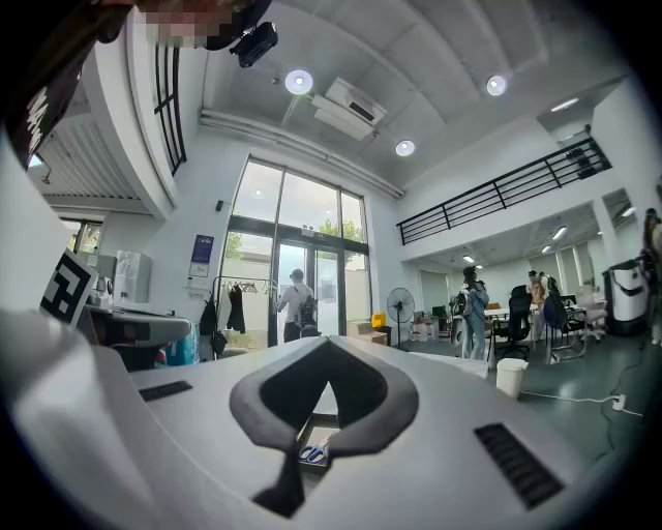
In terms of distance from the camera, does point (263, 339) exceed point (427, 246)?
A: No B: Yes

A

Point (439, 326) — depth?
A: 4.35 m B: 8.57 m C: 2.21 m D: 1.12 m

A

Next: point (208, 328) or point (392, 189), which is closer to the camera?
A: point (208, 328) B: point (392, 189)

A

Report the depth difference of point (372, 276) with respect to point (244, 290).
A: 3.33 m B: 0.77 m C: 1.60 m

C

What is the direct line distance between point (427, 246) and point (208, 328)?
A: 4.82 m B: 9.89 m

A

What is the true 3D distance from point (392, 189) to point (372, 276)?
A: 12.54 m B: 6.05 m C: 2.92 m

C

